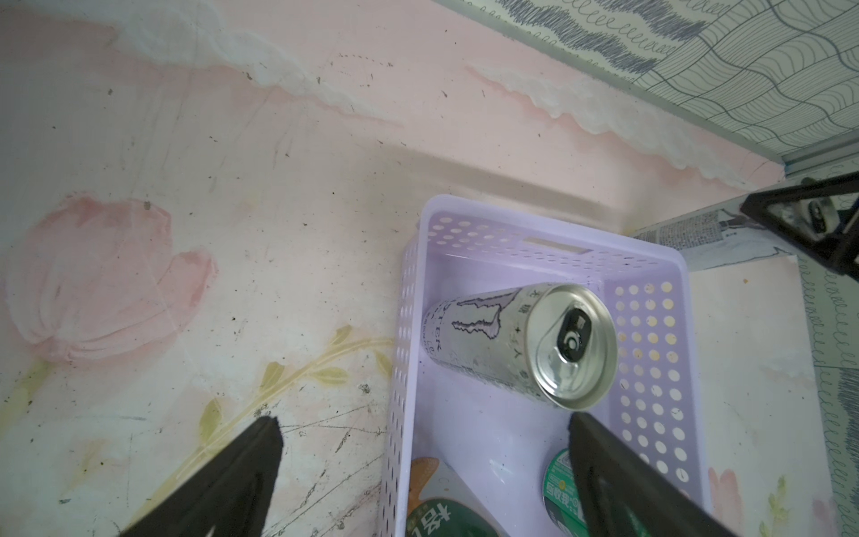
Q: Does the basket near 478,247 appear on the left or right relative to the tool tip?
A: Right
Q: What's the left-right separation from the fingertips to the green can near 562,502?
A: 11.6 cm right
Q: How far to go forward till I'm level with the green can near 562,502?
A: Approx. 7.7 cm
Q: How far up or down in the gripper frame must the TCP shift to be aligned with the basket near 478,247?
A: 2.3 cm down
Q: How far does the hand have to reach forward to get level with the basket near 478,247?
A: Approx. 18.5 cm
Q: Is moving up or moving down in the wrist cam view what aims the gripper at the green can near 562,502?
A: Down
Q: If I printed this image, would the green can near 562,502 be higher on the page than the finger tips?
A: No
